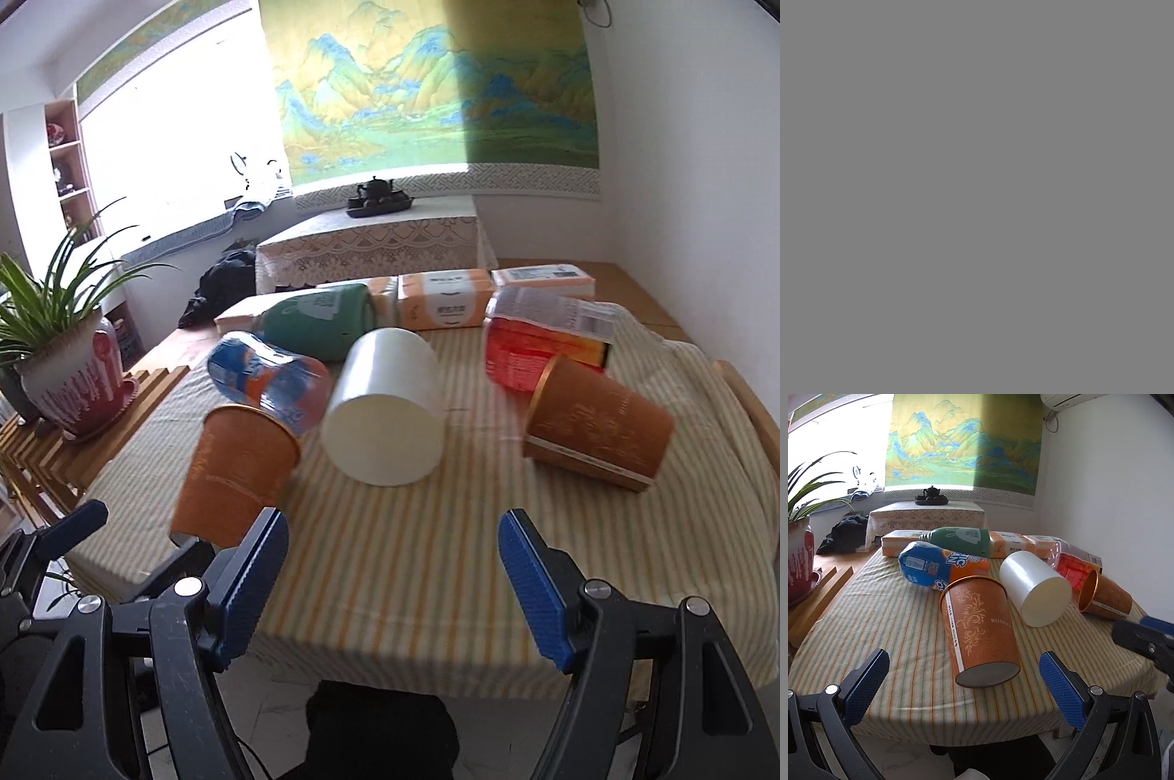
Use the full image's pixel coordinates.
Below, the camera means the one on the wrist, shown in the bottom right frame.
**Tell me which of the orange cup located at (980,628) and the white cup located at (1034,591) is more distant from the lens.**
the white cup

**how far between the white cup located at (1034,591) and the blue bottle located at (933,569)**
12.7 centimeters

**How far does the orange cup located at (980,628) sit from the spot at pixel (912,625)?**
10.5 centimeters

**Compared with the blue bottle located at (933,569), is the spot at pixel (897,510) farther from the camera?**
yes

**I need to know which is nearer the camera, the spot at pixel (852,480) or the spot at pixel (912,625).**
the spot at pixel (912,625)

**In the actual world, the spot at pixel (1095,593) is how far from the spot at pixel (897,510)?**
104.7 centimeters

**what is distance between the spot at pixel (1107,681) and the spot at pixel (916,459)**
183.5 centimeters

